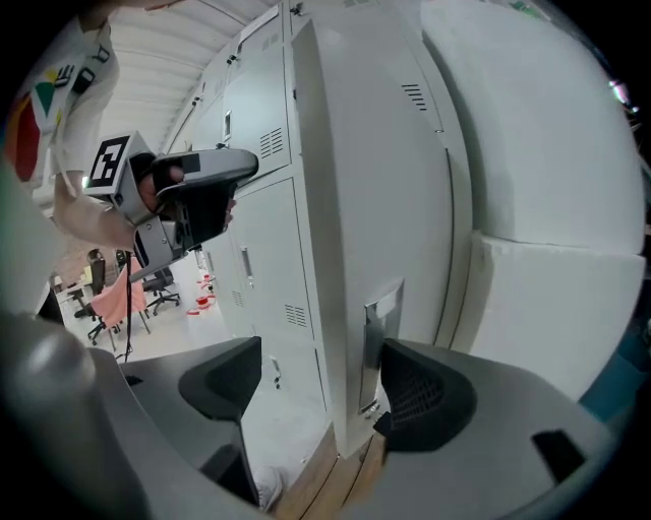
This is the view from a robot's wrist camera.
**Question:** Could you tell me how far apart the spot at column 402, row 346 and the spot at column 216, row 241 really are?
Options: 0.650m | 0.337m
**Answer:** 0.650m

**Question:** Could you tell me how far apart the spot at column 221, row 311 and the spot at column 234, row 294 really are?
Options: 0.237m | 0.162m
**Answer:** 0.237m

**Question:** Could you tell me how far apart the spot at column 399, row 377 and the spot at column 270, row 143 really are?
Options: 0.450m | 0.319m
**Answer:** 0.450m

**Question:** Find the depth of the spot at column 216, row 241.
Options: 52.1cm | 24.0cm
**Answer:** 52.1cm

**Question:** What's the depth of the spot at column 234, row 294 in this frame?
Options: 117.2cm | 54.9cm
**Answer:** 54.9cm

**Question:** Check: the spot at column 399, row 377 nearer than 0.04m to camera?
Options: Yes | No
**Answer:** No

